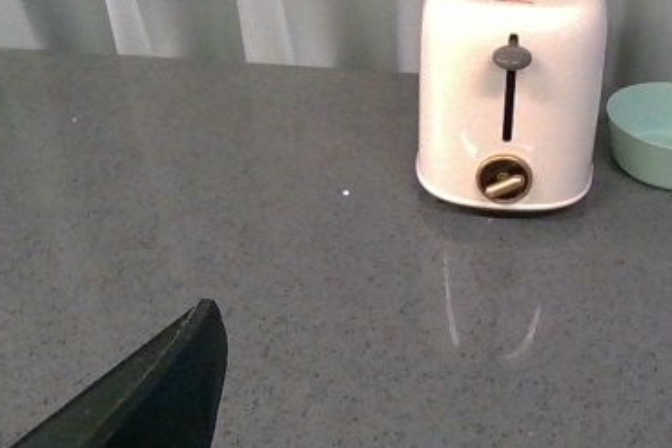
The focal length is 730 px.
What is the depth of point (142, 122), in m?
0.68
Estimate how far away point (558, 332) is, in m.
0.45
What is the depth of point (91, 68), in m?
0.78
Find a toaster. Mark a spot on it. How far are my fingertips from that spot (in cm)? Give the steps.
Where the fingertips would meet: at (507, 331), depth ≈ 10.2 cm
Toaster: at (514, 50), depth ≈ 45.1 cm
Ahead = object depth - fingertip depth = 45.1 - 10.2 = 34.9 cm
Right of the fingertips ≈ 3.5 cm
Down from the fingertips ≈ -10.1 cm
Straight-line distance = sqrt(ahead^2 + right^2 + down^2) = sqrt(34.9^2 + 3.5^2 + (-10.1)^2) = 36.5 cm
